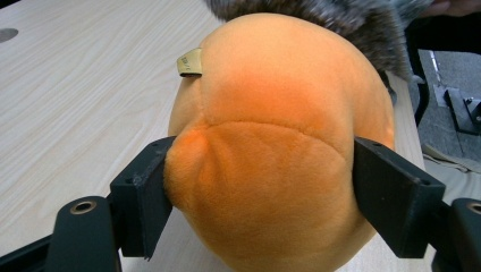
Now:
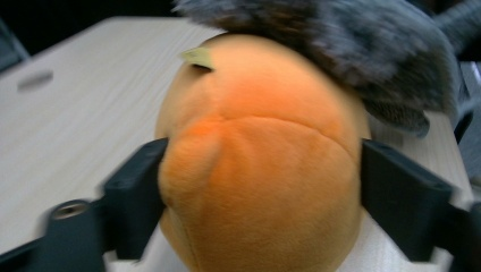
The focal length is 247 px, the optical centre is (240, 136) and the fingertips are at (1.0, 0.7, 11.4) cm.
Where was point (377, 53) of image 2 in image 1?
[350, 10]
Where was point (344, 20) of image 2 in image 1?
out of view
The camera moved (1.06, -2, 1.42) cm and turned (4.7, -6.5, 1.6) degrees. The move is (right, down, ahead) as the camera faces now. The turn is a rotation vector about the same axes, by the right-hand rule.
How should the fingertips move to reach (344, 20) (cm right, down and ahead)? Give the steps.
In image 1: out of view, so can't triangulate
Depth ≈ 8.8 cm
Right of the camera = (x - centre x) × depth / focal length = (344 - 240) × 8.8 / 247 = 3.7 cm
Down from the camera = (y - centre y) × depth / focal length = (20 - 136) × 8.8 / 247 = -4.1 cm
Offset = (right, down, depth) - fingertips = (3.7, -4.1, 8.8) - (1.0, 0.7, 11.4) = (2.7, -4.8, -2.6) cm
Would the fingertips close on that exact spot? no
